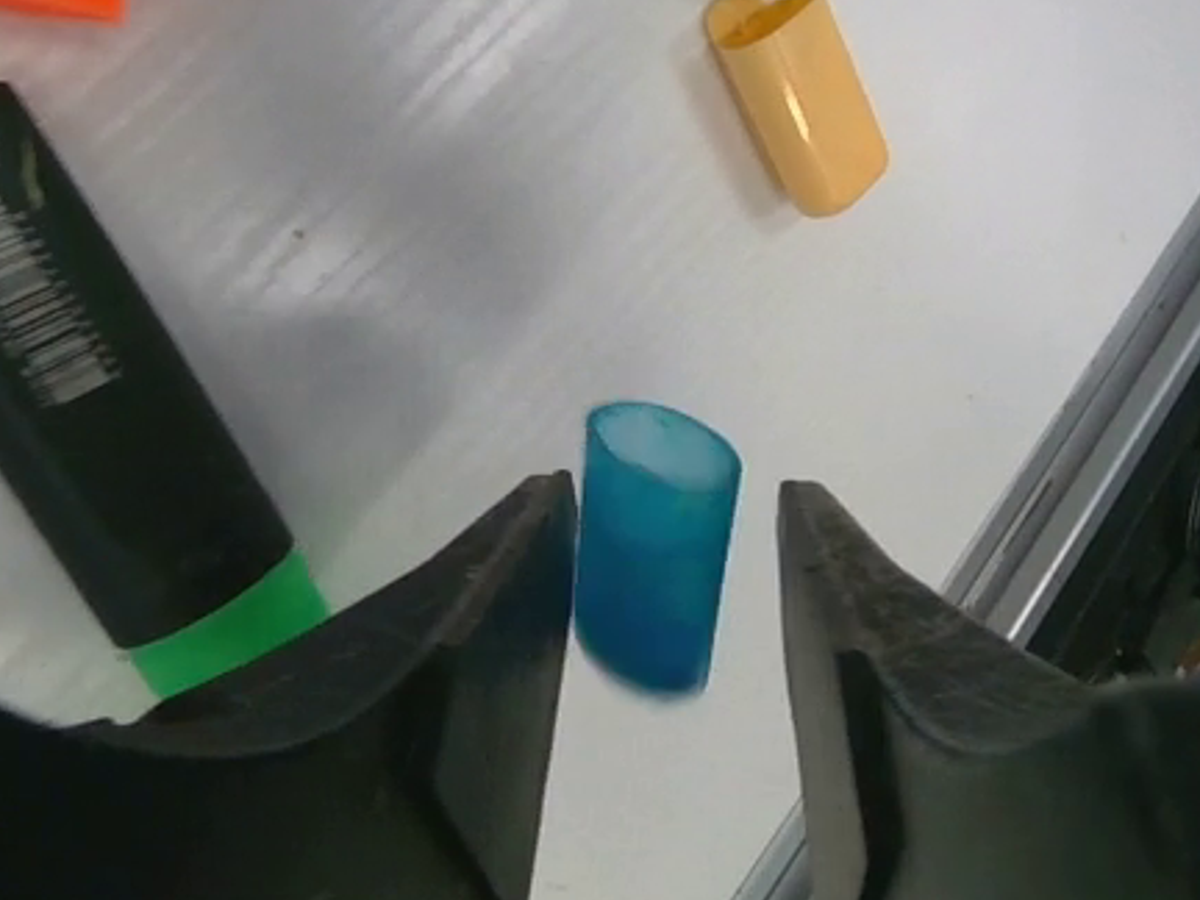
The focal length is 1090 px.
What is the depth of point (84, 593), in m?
0.146
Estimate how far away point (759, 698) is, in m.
0.249
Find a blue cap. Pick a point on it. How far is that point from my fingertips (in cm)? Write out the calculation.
Where the fingertips would meet: at (673, 495), depth ≈ 14.9 cm
Blue cap: at (662, 479), depth ≈ 14.4 cm
Forward = object depth − fingertip depth = 14.4 − 14.9 = -0.5 cm
Right of the fingertips ≈ -0.1 cm
Down from the fingertips ≈ -0.3 cm
Total distance = √(forward² + right² + down²) = √((-0.5)² + (-0.1)² + (-0.3)²) = 0.6 cm
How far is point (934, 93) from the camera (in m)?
0.247
